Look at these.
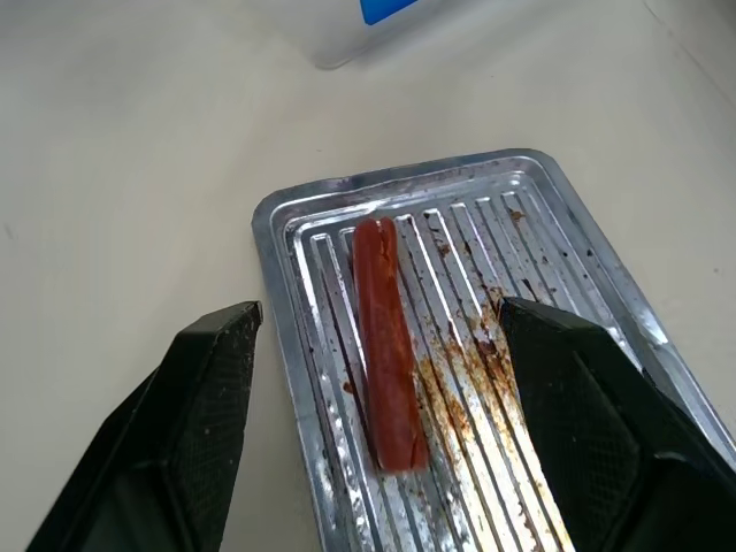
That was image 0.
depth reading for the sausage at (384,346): 6.2 inches.
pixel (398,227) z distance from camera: 7.5 inches.
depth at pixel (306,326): 6.7 inches.
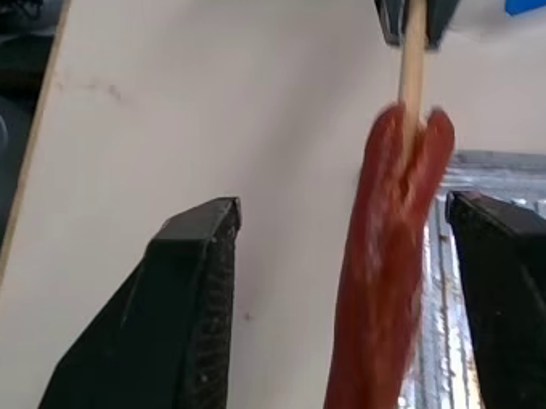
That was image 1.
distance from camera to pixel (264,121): 12.1 inches.
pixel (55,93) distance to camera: 12.3 inches.
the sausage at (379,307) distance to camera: 4.2 inches.
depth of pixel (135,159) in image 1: 11.8 inches.
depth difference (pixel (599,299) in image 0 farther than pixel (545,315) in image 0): 3.6 inches.
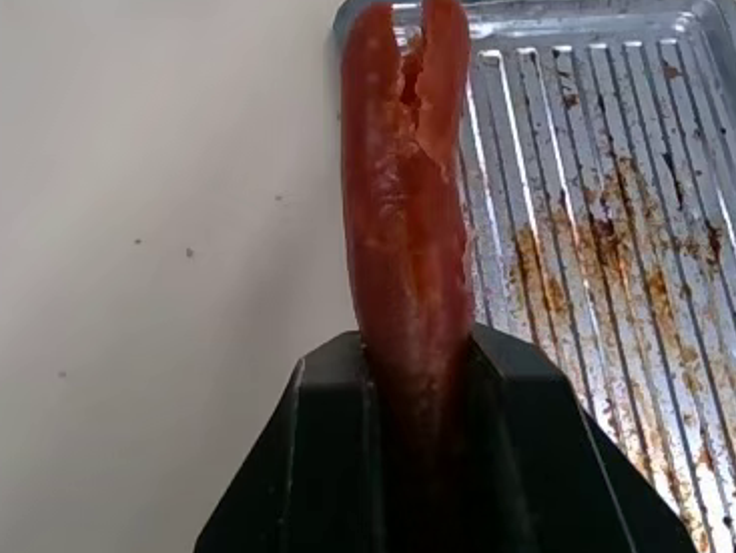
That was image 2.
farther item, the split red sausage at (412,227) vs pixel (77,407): Pixel (77,407).
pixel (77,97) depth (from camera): 9.8 inches.
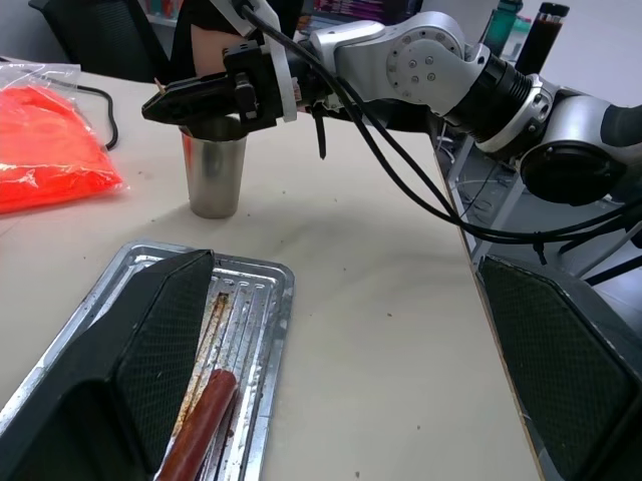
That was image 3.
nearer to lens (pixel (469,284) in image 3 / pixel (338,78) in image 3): Pixel (338,78) in image 3.
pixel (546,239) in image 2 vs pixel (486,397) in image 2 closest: Pixel (486,397) in image 2.
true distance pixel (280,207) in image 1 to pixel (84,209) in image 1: 3.4 inches.
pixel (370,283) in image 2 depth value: 3.5 inches.
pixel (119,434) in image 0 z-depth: 2.4 inches.
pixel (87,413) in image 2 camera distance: 8.7 inches.
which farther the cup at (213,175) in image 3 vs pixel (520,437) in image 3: The cup at (213,175) in image 3.
